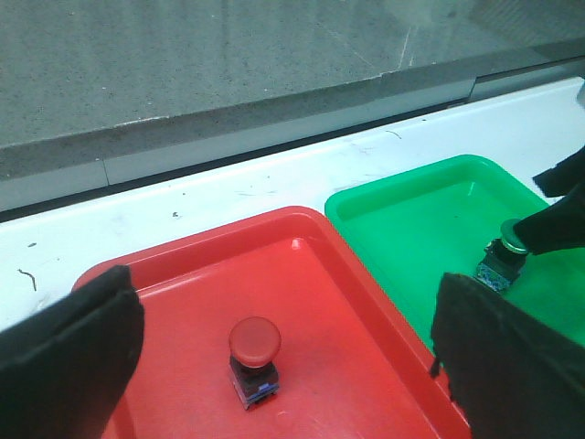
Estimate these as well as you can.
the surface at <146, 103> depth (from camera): 51 cm
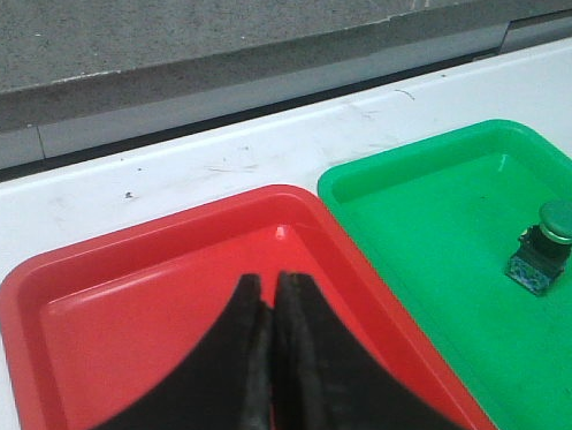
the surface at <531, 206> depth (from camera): 55 cm
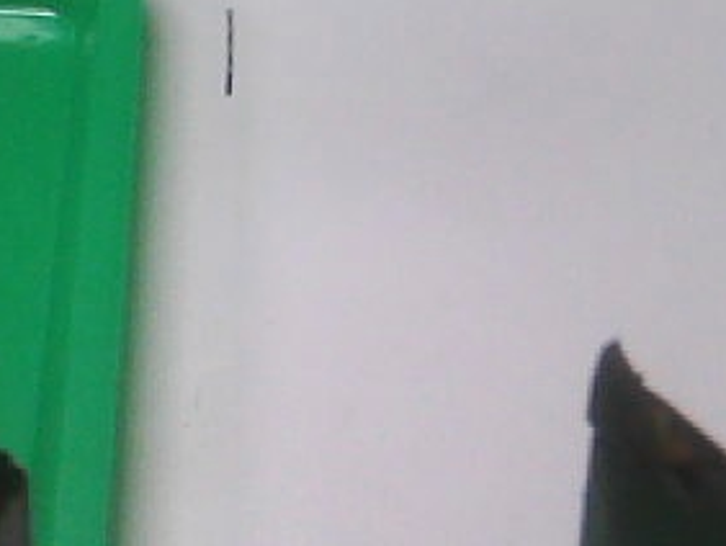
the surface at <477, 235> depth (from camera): 41 cm
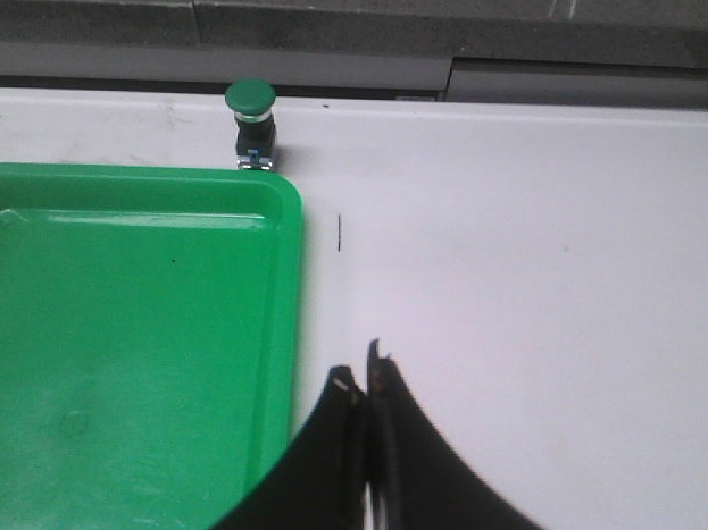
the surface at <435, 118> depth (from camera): 54 cm
